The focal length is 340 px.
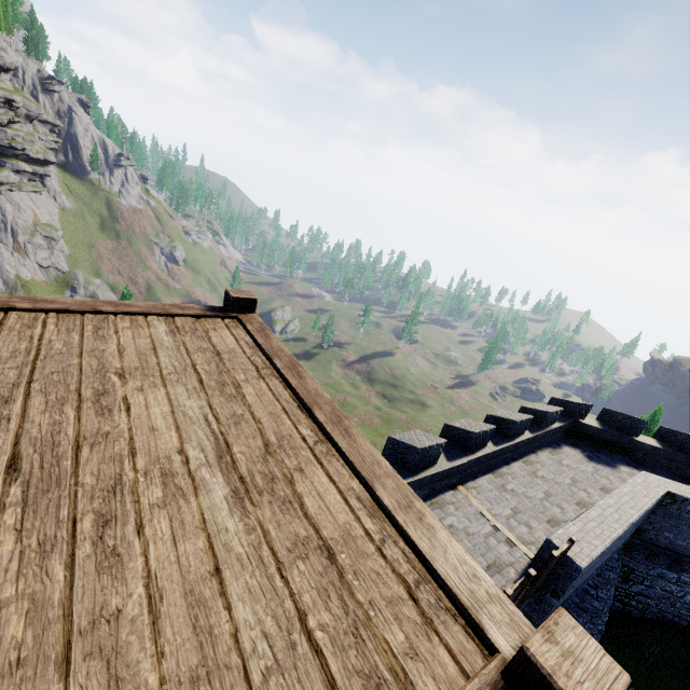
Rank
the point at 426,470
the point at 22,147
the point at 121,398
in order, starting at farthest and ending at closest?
the point at 22,147 → the point at 426,470 → the point at 121,398

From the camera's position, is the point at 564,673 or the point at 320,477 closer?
the point at 564,673

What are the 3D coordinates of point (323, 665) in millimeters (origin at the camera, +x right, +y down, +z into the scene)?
(-77, 1179, 1269)

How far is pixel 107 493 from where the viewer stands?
1636 millimetres

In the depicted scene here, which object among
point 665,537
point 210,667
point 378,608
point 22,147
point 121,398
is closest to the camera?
point 210,667

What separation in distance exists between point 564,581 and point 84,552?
39.5 ft

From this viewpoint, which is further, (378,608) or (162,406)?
(162,406)

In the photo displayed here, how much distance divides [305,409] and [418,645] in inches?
62.0

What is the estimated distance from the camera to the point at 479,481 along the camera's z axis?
42.0 ft

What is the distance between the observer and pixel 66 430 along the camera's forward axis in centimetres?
190

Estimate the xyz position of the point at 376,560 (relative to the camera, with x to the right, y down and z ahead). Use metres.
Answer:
(0.16, 1.05, 1.69)

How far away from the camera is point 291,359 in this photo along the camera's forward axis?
327 centimetres

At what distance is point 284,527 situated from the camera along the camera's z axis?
171 cm

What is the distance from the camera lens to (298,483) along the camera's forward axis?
1.99 meters

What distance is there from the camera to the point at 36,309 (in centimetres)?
293

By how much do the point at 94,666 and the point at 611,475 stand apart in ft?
65.7

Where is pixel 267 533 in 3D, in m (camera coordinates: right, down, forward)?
(-0.37, 0.91, 1.68)

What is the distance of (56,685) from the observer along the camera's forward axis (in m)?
1.04

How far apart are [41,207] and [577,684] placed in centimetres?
9462

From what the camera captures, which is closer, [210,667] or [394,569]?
[210,667]

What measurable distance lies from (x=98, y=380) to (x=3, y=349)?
27.9 inches

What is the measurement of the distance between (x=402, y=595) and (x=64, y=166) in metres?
108

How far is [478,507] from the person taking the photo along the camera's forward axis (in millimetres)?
11508
